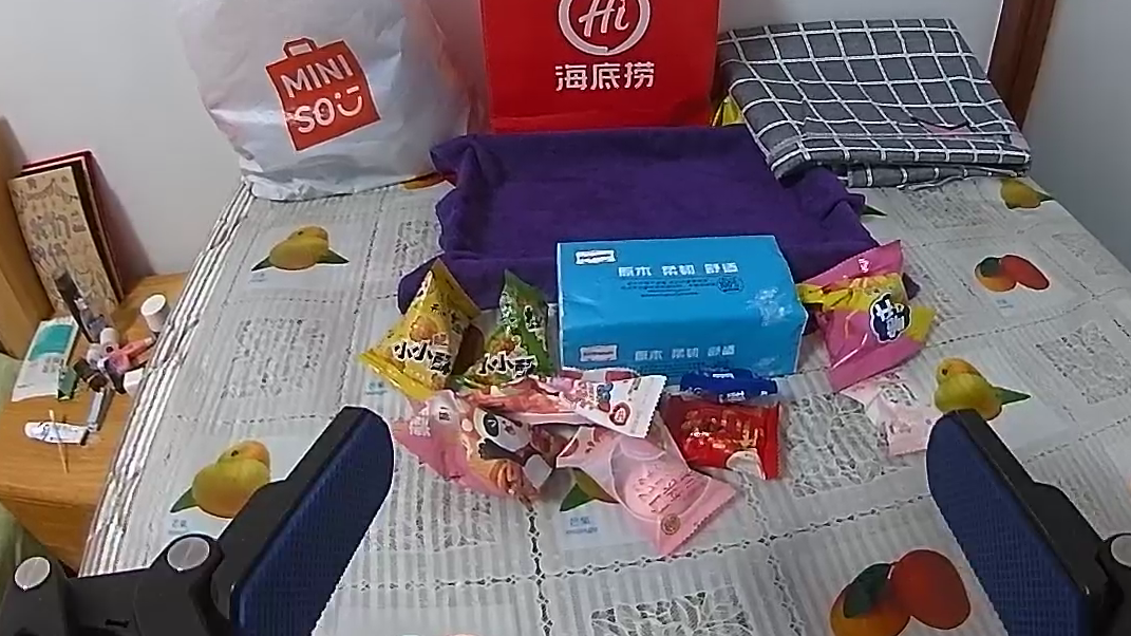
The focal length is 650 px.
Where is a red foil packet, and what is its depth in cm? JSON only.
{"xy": [716, 436], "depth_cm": 35.4}
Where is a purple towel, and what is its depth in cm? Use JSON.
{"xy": [528, 193], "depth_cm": 58.9}
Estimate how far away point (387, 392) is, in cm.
39.1
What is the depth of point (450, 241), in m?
0.475
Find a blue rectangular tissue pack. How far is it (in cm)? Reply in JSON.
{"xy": [640, 303], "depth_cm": 39.2}
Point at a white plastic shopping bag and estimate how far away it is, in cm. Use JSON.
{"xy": [323, 69], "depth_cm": 50.4}
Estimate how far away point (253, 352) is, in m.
0.402
